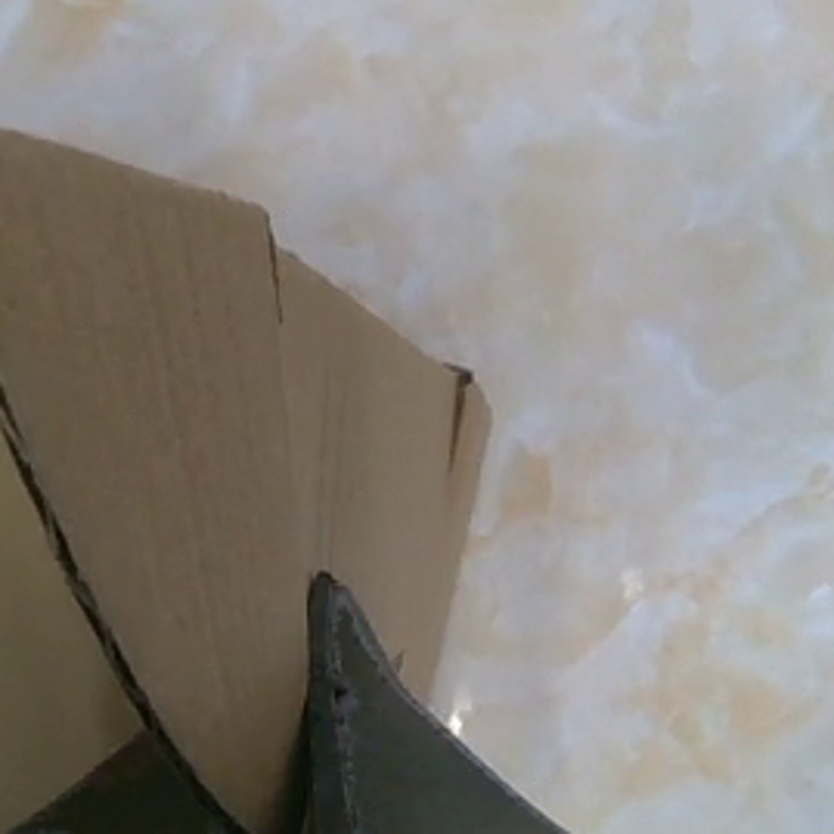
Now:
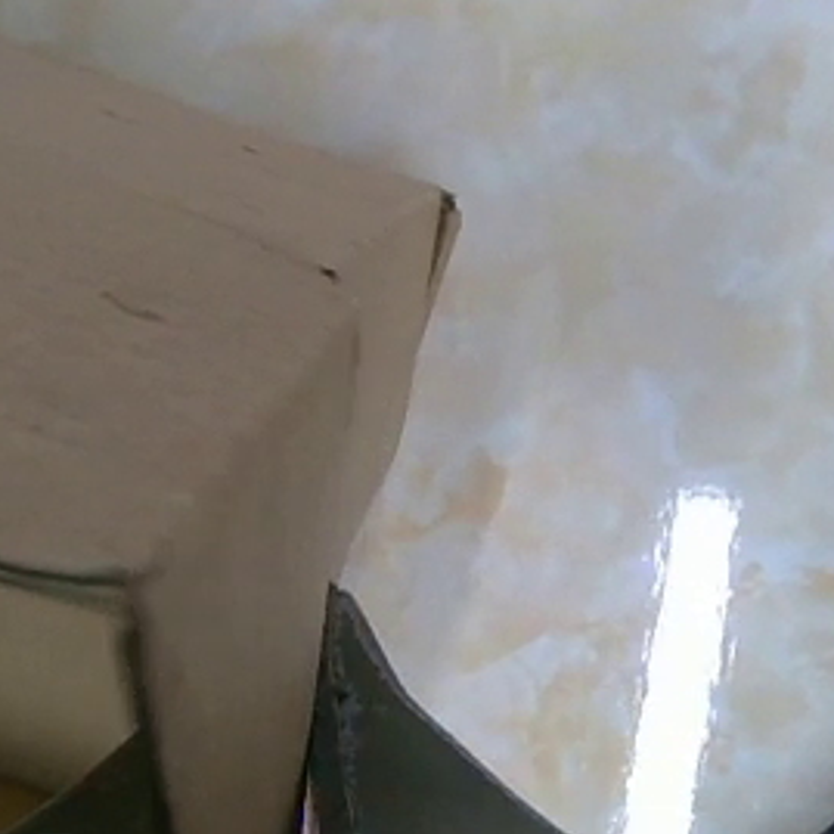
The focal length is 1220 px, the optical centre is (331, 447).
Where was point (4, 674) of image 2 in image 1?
hidden
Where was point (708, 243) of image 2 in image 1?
[660, 189]
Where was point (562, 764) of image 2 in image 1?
[703, 724]
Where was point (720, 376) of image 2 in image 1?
[718, 303]
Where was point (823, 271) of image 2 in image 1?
[778, 176]
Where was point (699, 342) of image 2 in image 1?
[685, 279]
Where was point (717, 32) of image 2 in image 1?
[601, 9]
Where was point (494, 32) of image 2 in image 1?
[404, 82]
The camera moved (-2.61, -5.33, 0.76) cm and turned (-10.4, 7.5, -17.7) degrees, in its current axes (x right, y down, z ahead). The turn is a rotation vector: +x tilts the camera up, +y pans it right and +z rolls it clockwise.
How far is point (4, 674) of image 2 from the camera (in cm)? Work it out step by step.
In image 1: hidden, so can't triangulate
Depth by eye ≈ 29.1 cm
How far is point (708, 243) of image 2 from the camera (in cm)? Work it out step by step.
In image 1: (660, 189)
Lens distortion: small
Without the rotation = (660, 189) rotated by (10.4, -7.5, 17.7) degrees = (605, 54)
Shift in y = 54 - 243 = -189 px
Pixels from centre = 54 - 447 = -393 px
Depth = (focal length * move down - pixels from centre * move ahead) / shift = (1220 * (-5.33) - (-393) * 0.76) / (-189) = (-6502.6 - (-298.68)) / (-189) = -6203.92 / (-189) = 32.8 cm
